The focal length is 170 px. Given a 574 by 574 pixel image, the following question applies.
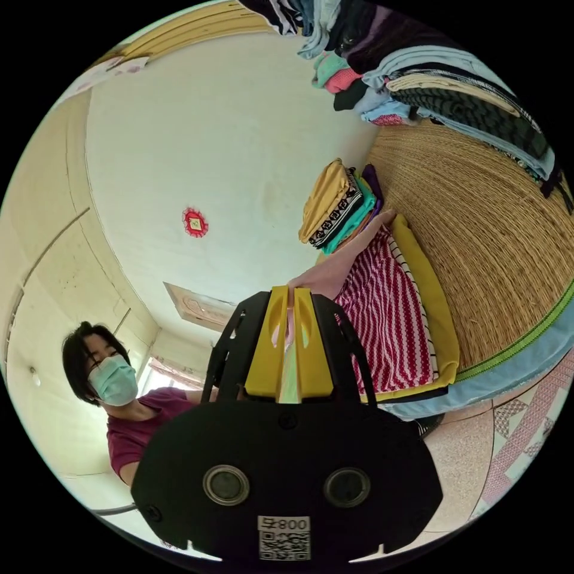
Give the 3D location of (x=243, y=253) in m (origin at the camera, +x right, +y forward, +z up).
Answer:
(-0.457, 1.566, 0.373)

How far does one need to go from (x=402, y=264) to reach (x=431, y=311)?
0.462ft

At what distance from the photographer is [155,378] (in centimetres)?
310.9

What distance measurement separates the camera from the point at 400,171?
0.451 metres

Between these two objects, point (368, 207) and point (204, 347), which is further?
point (204, 347)

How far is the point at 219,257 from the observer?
1.641 metres

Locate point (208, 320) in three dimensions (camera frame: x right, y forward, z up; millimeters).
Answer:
(-1538, 2948, -531)

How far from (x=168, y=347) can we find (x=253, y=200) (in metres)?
4.159

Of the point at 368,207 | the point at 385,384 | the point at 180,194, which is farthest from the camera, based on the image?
the point at 180,194

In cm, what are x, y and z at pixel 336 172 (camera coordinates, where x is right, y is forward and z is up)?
(21.4, 65.2, 55.4)

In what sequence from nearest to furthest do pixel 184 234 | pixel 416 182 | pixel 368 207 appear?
pixel 416 182, pixel 368 207, pixel 184 234

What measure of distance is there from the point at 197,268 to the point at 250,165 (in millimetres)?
1321

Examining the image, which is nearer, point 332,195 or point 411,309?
point 411,309

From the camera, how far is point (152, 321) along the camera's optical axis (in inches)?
130.62

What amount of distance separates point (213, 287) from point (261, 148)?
1.663 meters

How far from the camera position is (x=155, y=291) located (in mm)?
2408

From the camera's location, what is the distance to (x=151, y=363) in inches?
121.19

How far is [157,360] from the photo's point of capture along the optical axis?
313.1 cm

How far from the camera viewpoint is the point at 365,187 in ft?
2.062

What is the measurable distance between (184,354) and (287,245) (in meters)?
3.821

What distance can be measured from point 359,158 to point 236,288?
5.855 feet

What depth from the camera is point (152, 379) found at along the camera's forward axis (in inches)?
120.79

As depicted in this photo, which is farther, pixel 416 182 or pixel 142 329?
pixel 142 329
